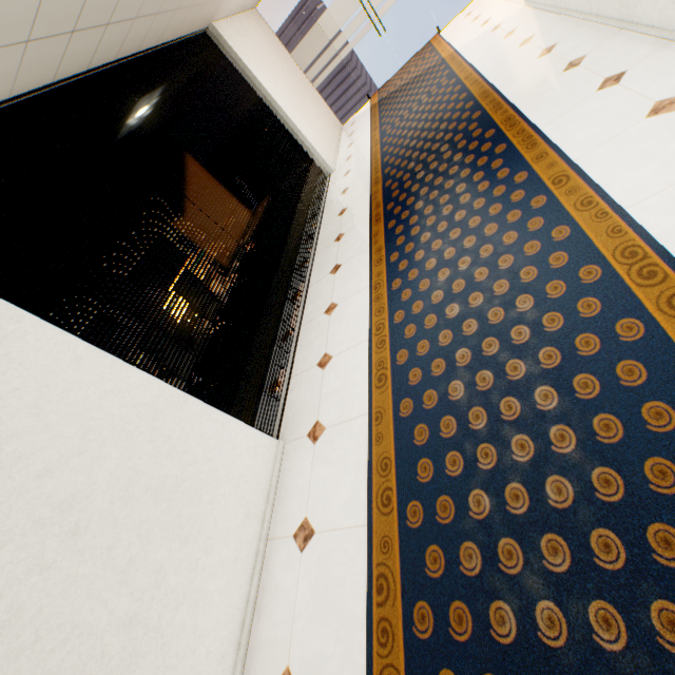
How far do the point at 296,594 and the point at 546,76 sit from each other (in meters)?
5.09

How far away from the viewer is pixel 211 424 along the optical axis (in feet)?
8.34

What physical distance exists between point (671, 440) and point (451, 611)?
115 centimetres

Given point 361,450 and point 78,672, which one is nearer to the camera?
point 78,672

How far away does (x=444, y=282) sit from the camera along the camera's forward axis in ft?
9.00

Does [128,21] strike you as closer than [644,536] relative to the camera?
No

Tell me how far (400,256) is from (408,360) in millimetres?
1333

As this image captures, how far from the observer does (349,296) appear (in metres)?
3.67

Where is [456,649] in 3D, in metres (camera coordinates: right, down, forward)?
(0.49, 1.30, 1.41)

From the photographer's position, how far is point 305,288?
4.62m

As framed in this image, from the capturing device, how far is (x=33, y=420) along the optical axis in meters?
1.77

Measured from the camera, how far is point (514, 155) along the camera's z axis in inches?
121

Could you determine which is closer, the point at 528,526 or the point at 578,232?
the point at 528,526

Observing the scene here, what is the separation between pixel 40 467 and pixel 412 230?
3.43 metres

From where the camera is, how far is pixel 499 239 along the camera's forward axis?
259 centimetres

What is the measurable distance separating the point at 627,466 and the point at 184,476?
94.0 inches

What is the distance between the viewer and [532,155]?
114 inches

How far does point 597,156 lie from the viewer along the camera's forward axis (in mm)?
2406

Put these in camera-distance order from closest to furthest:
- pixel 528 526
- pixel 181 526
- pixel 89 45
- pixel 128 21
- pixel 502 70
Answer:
pixel 528 526
pixel 181 526
pixel 89 45
pixel 128 21
pixel 502 70

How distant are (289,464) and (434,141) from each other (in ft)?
14.2

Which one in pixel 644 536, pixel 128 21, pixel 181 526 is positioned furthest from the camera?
pixel 128 21

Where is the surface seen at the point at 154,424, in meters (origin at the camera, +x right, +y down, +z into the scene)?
(-1.21, 0.57, 2.23)

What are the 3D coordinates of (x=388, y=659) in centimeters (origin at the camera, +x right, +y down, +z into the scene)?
(23, 148, 155)
